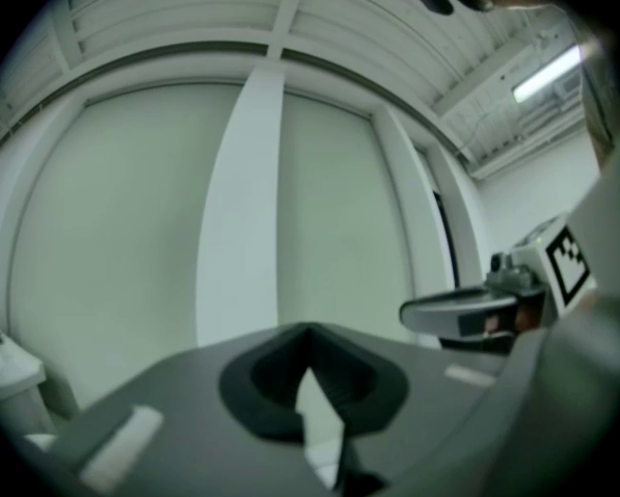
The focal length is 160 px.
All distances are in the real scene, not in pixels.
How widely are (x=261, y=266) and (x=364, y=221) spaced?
55.6 cm

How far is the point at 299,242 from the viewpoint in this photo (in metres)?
0.598

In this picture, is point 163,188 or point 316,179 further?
point 316,179

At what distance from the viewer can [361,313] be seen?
0.622 meters

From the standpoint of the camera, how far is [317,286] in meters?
0.581

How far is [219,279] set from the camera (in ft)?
1.121

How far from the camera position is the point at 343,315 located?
590 mm

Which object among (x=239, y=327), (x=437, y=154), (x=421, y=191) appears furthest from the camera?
(x=437, y=154)

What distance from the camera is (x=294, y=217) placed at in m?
0.615

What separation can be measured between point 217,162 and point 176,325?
537 millimetres

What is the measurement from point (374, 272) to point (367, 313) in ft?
0.609

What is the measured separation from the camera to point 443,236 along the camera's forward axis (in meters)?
0.687

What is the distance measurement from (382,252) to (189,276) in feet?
2.687

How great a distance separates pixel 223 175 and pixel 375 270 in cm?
71.0

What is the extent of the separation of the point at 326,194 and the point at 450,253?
1.355 meters

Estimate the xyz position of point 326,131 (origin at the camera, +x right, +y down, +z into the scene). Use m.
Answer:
(0.106, -0.721, 0.830)

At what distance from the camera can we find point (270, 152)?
483mm

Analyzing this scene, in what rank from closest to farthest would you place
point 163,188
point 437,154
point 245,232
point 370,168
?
point 245,232 < point 163,188 < point 370,168 < point 437,154

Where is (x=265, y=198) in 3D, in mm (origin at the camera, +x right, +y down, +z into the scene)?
(-130, -148, 436)

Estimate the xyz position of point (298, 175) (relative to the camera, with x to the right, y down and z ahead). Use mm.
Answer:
(-51, -334, 672)

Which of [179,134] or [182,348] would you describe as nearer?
[182,348]

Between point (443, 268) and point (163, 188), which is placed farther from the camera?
point (443, 268)

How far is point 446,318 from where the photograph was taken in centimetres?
10.3
